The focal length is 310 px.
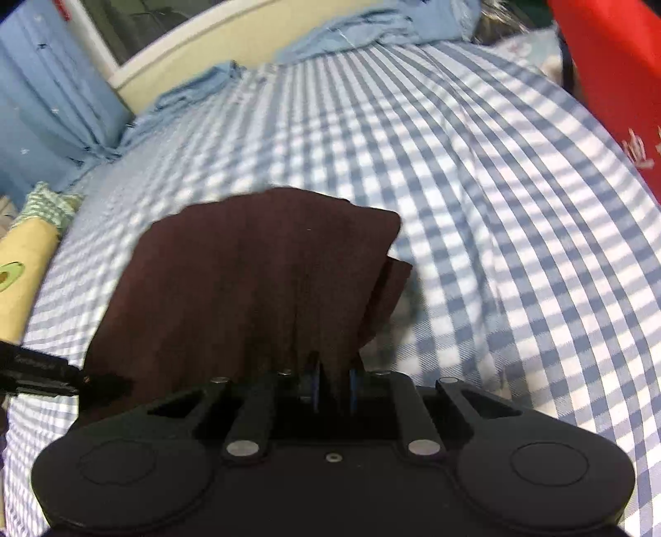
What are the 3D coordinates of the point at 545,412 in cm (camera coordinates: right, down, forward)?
(13.5, 8.2, 15.3)

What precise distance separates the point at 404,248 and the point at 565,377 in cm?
16.7

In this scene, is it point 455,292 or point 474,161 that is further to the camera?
point 474,161

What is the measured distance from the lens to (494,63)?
15.95 inches

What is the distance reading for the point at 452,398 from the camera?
2.99 inches

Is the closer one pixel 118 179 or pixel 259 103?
pixel 259 103

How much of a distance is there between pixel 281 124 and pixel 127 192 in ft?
1.364

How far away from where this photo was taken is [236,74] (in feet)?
2.729

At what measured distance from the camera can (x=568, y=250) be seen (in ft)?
0.671

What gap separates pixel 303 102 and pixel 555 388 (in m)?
0.577

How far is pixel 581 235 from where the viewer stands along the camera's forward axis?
207 millimetres

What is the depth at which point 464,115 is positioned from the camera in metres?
0.314

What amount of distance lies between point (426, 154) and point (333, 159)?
116 mm

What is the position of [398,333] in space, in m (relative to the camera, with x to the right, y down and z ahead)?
(0.044, 0.036, 0.219)

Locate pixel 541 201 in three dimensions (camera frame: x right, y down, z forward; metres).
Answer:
(0.194, -0.079, 0.237)

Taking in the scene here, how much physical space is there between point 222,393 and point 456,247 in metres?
0.219

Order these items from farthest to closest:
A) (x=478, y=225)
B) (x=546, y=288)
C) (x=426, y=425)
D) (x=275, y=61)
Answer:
1. (x=275, y=61)
2. (x=478, y=225)
3. (x=546, y=288)
4. (x=426, y=425)

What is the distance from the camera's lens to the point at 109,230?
1.634 ft

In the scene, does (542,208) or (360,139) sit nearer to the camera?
(542,208)

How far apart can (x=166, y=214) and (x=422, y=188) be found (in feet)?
1.260

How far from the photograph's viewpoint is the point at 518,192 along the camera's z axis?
25.2 cm

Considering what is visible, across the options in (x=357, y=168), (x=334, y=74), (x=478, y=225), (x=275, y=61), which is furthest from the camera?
(x=275, y=61)

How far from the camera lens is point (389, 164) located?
32.6 cm
